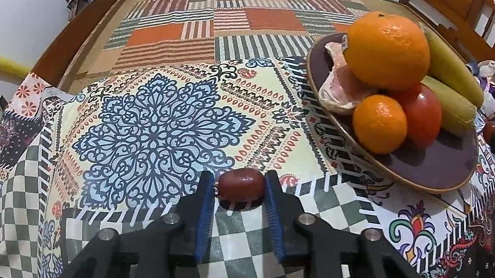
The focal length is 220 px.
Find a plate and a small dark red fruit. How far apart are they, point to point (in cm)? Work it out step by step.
Plate: pixel (417, 168), depth ≈ 11.7 cm
Small dark red fruit: pixel (238, 185), depth ≈ 11.3 cm
Offset across the image ≈ 12.8 cm
Depth offset = 11.7 - 11.3 = 0.4 cm
Straight-line distance = sqrt(offset across the image^2 + depth offset^2) = sqrt(12.8^2 + 0.4^2) = 12.8 cm
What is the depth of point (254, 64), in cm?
20.5
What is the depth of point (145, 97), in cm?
17.7
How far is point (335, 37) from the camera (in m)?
0.20
